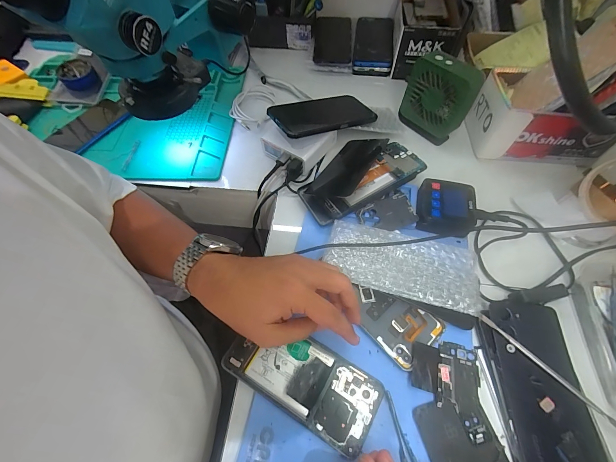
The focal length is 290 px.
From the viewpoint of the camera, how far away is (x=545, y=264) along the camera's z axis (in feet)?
1.245

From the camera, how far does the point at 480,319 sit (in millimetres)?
323

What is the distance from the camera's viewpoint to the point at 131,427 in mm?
254

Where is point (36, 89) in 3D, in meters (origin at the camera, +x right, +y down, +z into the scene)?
(-0.505, -0.263, 0.531)

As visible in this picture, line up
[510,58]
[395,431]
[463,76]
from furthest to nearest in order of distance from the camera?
1. [510,58]
2. [463,76]
3. [395,431]

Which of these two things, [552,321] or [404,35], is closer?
[552,321]

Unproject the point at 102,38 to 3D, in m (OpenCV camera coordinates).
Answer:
(-0.200, -0.187, 0.278)

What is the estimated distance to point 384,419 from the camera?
0.281 m

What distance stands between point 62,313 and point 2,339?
1.49 inches

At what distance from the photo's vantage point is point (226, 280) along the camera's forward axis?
25.8 cm

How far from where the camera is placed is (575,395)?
0.285 meters

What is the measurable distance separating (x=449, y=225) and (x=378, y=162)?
0.132 meters

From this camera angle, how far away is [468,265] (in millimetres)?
327

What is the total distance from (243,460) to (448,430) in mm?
198

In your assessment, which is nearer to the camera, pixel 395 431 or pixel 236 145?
pixel 395 431

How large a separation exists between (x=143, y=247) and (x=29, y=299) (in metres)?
0.132

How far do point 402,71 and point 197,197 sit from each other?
446 millimetres

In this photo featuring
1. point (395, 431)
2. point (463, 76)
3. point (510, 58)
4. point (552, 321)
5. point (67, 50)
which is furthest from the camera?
point (67, 50)

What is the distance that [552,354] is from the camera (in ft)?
0.999

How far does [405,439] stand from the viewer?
0.274 meters

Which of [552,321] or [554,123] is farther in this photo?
[554,123]

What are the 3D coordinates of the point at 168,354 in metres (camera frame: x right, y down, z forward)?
(-0.147, 0.130, 0.300)

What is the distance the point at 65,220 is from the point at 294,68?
50.9cm
